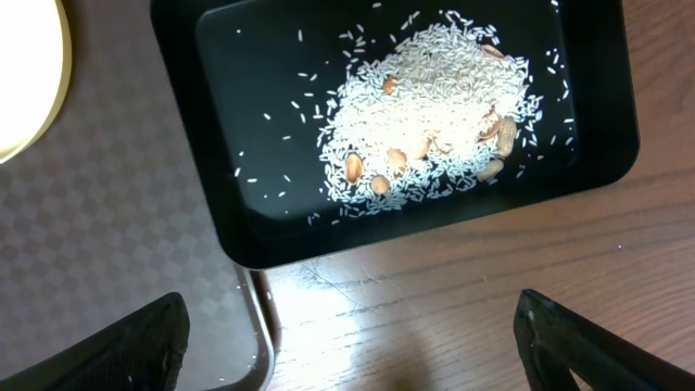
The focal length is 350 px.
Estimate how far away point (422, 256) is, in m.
0.270
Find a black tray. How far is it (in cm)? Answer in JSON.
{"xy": [232, 68], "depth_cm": 24.5}
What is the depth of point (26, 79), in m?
0.239
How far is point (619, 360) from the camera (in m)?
0.062
